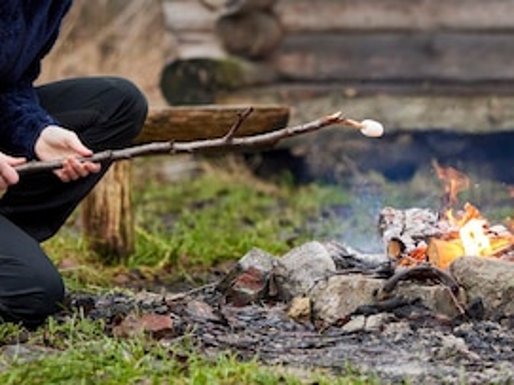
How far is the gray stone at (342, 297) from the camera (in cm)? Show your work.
Edge pixels: (315, 319), (381, 279)
Actual span ≈ 24.4 cm
Span in the image = √((381 − 315)² + (319 − 279)²) = 77 px
Focal length ≈ 1490 px
Distance = focal length × actual span / span in the image = 1490 × 24.4 / 77 = 472.2 cm
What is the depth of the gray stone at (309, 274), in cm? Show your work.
Edge pixels: (277, 286), (334, 258)
Actual span ≈ 21.2 cm
Span in the image = √((334 − 277)² + (286 − 258)²) = 64 px
Distance = focal length × actual span / span in the image = 1490 × 21.2 / 64 = 493.6 cm
